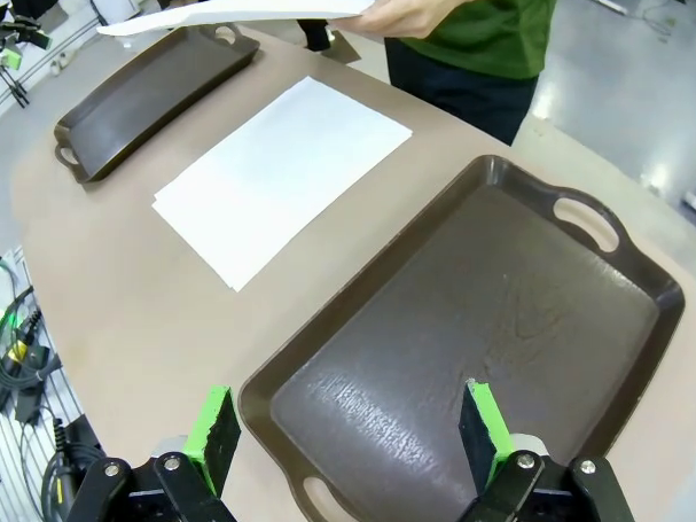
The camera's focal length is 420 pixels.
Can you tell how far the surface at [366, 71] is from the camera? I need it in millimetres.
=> Maybe 1946 mm.
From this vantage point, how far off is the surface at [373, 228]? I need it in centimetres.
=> About 45.5 cm from the camera.
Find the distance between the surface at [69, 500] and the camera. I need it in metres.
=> 0.435 m, roughly.
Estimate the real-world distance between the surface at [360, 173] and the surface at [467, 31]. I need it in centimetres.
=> Around 29.7 cm, point to point.
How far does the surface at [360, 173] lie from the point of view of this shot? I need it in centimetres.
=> Close to 49.6 cm.
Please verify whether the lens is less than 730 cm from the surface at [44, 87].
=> yes
